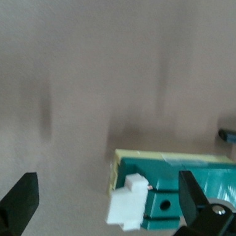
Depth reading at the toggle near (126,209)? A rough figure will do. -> 167mm
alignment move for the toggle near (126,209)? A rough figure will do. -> 12mm right / 25mm down
